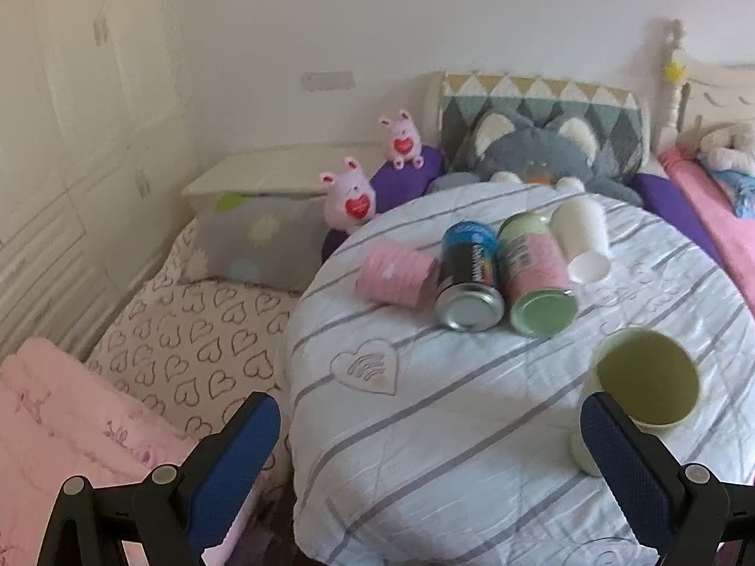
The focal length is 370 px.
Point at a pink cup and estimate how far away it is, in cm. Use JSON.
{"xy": [397, 275], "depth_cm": 36.4}
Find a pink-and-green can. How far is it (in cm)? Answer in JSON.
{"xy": [540, 275], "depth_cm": 33.1}
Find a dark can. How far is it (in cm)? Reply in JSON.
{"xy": [470, 284], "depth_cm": 32.9}
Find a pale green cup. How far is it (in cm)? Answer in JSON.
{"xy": [643, 394], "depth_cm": 23.0}
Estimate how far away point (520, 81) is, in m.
1.066
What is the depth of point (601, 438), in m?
0.095
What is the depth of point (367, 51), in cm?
118.9
